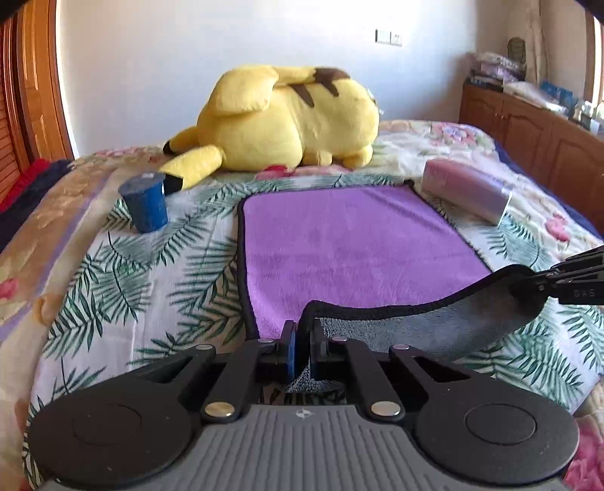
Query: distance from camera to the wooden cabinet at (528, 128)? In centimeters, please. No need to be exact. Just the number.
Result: 96
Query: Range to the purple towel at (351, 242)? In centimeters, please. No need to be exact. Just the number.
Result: 31
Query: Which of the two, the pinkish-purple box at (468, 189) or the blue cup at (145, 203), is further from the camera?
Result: pinkish-purple box
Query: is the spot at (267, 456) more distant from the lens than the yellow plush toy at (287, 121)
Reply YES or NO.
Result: NO.
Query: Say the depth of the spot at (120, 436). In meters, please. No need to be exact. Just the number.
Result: 0.04
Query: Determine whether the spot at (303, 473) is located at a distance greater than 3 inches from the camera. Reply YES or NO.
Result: NO.
